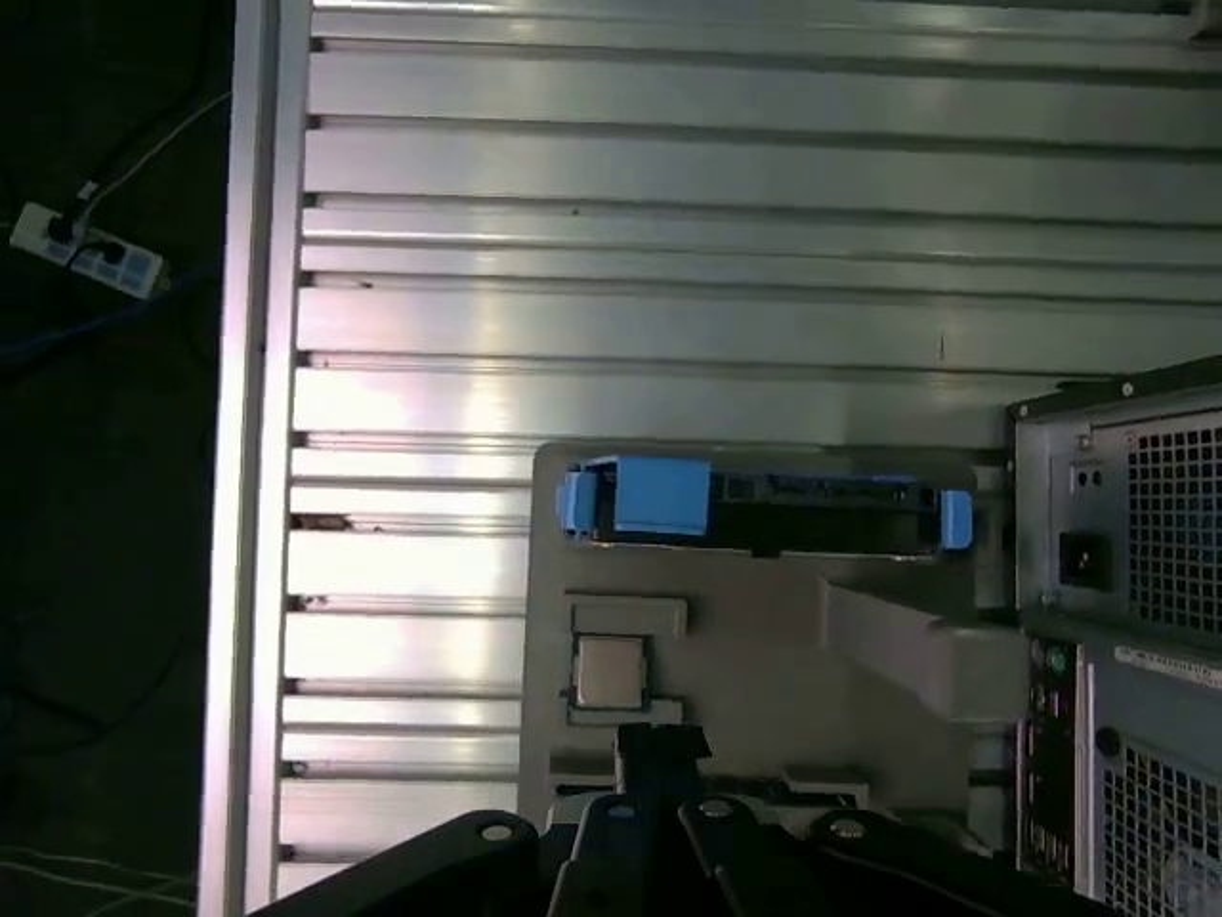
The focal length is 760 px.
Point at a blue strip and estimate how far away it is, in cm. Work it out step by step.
Location: (957, 501)
Edges: (955, 491), (958, 548)
Apparent size = √((958 - 955)² + (548 - 491)²) = 57 px
Actual size ≈ 1.6 cm
Distance from the camera = focal length × actual size / apparent size = 760 × 1.6 / 57 = 21.3 cm
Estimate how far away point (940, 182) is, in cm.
38.6
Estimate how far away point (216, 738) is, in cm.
36.1
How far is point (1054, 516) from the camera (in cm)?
35.9
